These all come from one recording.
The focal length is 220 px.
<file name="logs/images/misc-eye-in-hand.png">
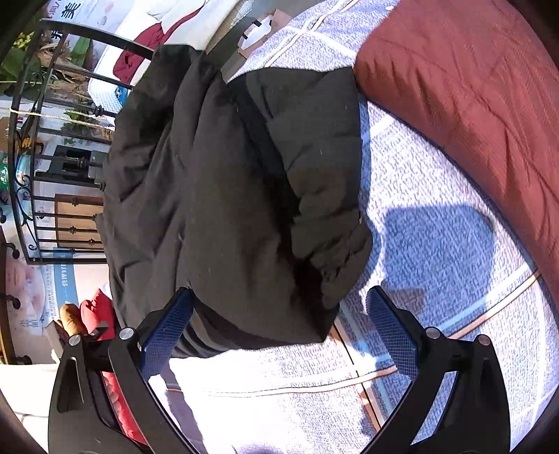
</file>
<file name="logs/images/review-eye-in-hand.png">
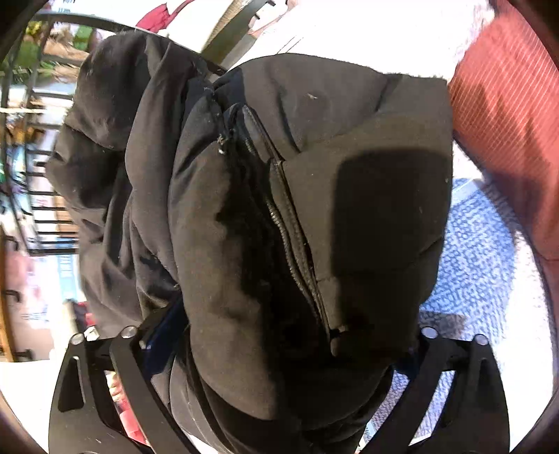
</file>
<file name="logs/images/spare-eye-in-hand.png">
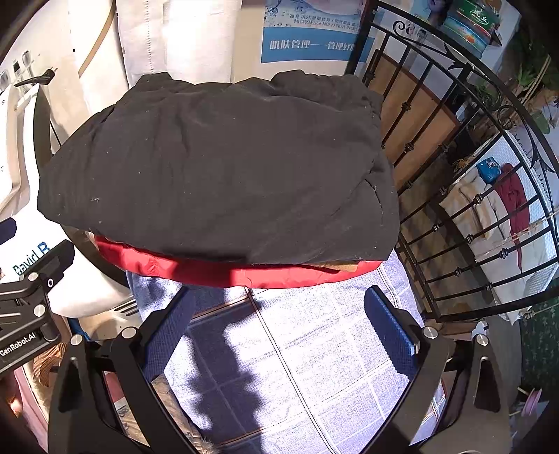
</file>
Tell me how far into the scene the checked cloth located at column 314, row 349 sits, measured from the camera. 44.5 cm.
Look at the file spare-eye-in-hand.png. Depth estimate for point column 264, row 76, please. 72.6 cm.
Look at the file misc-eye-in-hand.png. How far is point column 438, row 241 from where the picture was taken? 11.2 cm.
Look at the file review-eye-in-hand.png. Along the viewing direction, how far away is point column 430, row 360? 4.8 cm.
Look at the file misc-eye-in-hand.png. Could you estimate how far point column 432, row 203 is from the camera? 11.6 cm.
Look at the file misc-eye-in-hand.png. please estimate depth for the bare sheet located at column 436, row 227 11.4 cm.
